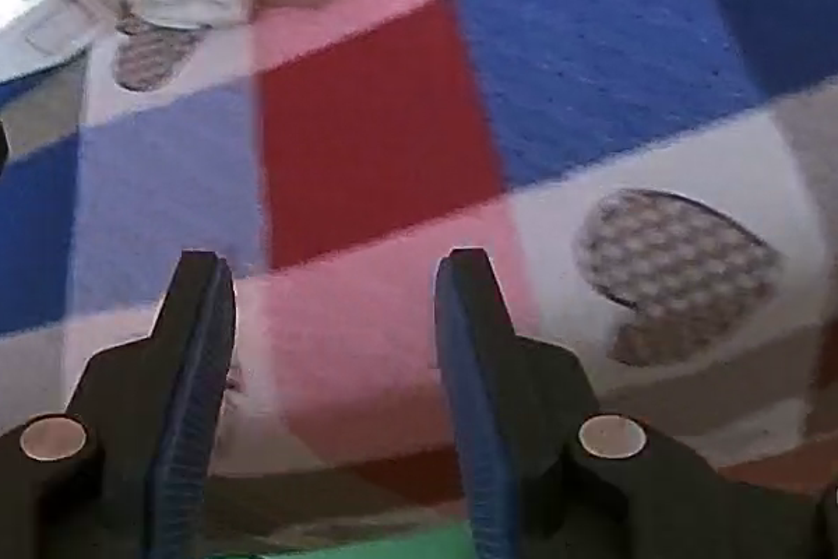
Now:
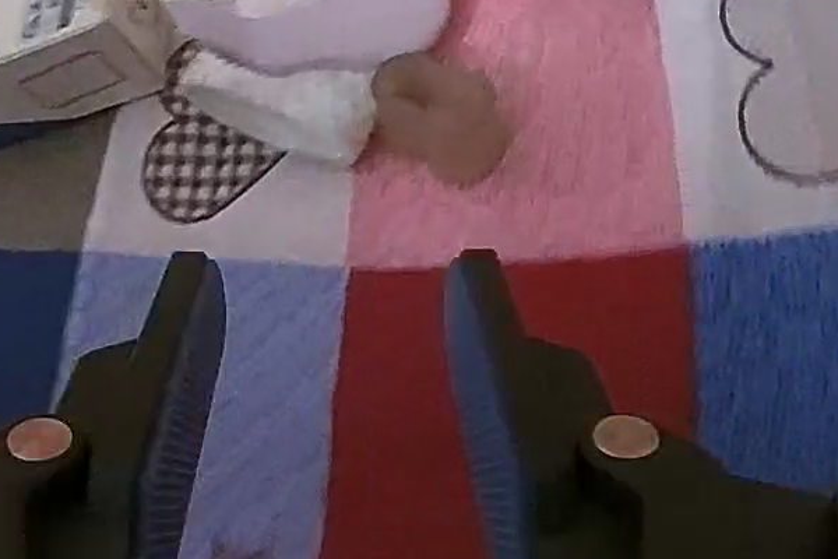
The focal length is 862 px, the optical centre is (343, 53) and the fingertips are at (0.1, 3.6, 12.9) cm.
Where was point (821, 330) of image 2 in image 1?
[541, 5]
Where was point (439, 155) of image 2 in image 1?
out of view
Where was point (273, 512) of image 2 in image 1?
[229, 229]
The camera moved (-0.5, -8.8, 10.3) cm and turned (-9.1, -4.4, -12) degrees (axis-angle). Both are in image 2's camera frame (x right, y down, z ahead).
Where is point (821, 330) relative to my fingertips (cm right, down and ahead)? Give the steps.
Match in image 1: (541, 5)
Lens distortion: too large to triangulate
Estimated depth ~ 13.3 cm
Right of the camera ~ 8.7 cm
Down from the camera ~ 5.0 cm
Offset = (right, down, depth) - fingertips = (8.7, 5.0, 13.3) - (0.1, 3.6, 12.9) = (8.6, 1.4, 0.4) cm
Between the fingers? no
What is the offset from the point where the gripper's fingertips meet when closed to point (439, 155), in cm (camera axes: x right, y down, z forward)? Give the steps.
Match in image 1: out of view, so can't triangulate
Estimated depth ~ 18.2 cm
Right of the camera = (x - centre x) * depth / focal length = (439 - 343) * 18.2 / 862 = 2.0 cm
Down from the camera = (y - centre y) * depth / focal length = (155 - 53) * 18.2 / 862 = 2.2 cm
Offset = (right, down, depth) - fingertips = (2.0, 2.2, 18.2) - (0.1, 3.6, 12.9) = (1.9, -1.4, 5.3) cm
Between the fingers? no
